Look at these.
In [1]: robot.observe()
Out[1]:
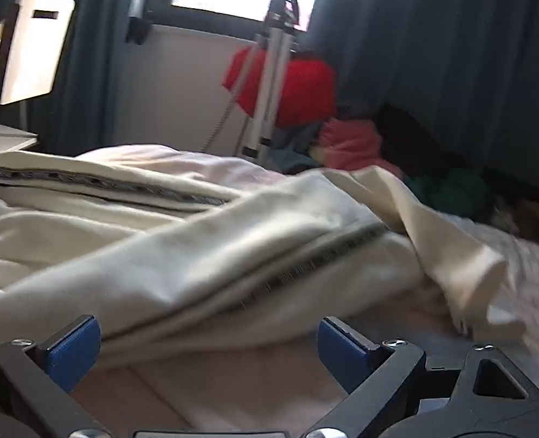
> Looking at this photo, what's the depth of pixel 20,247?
0.337m
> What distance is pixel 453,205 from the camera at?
1.276m
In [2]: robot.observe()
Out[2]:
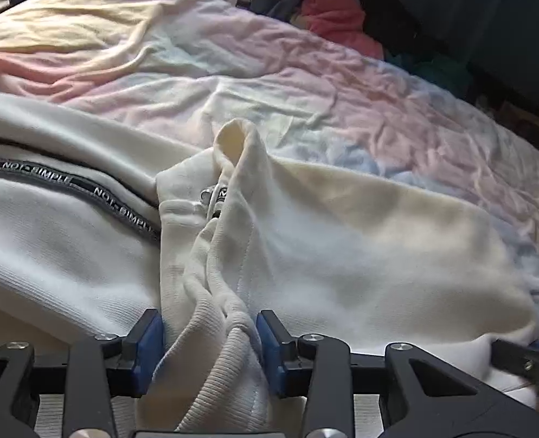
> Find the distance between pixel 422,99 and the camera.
0.638m
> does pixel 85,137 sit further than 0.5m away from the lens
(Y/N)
N
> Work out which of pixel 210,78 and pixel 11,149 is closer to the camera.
pixel 11,149
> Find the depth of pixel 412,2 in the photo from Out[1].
1.457m
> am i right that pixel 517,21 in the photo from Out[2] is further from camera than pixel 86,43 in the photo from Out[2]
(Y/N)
Y
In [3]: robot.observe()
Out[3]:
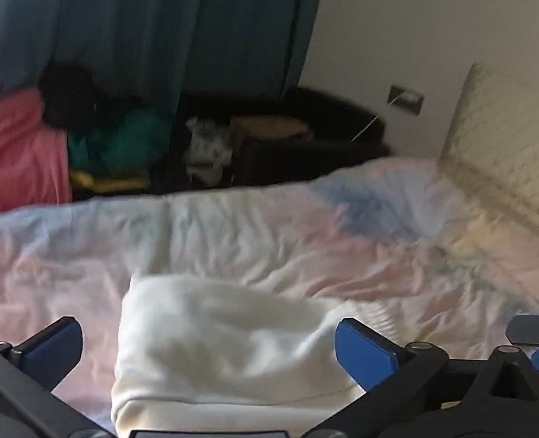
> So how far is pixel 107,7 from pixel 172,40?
0.306m
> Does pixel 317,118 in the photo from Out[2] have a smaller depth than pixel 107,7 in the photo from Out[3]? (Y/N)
Y
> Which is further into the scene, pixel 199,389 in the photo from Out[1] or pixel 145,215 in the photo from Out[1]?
pixel 145,215 in the photo from Out[1]
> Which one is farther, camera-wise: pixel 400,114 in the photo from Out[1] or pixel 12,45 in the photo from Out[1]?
pixel 400,114 in the photo from Out[1]
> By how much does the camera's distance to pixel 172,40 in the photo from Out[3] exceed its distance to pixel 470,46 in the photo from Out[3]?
0.281m
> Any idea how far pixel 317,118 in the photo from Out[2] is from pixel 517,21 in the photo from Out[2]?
1.756m
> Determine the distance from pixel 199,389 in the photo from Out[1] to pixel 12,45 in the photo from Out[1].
1.175m
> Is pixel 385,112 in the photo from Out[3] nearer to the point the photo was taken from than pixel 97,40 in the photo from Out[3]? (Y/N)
N
